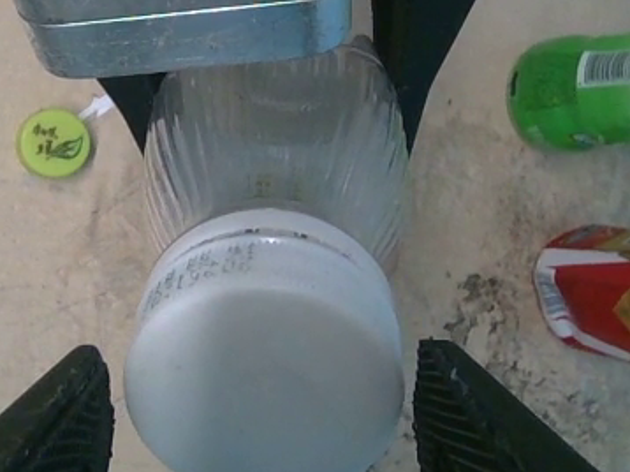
Is a leftward move in the image the correct choice for getting from the yellow-green cap near (x=55, y=145) to the white cap near (x=263, y=377)?
Options: no | yes
Answer:
no
In a depth map where nearer surfaces are rendered brighter, which of the white cap near (x=263, y=377) or the yellow-green cap near (x=55, y=145) would appear darker?
Options: the yellow-green cap | the white cap
Answer:
the yellow-green cap
If the robot visits the white cap near (x=263, y=377) first and then the yellow-green cap near (x=55, y=145), which way does it travel between them, right or left?
Options: right | left
Answer:
left
